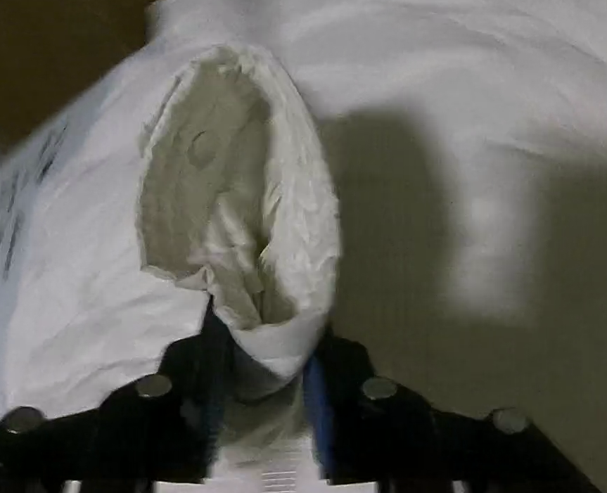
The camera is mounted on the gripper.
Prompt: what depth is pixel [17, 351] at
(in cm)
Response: 31.5 centimetres.

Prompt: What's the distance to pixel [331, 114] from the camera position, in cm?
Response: 22.3 centimetres.

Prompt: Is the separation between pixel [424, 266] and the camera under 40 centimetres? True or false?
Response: True.

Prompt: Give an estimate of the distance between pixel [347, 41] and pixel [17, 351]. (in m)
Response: 0.363 metres.

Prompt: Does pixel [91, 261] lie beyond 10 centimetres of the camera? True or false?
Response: True.

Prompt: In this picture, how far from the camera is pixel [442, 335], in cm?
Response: 15.1 centimetres.

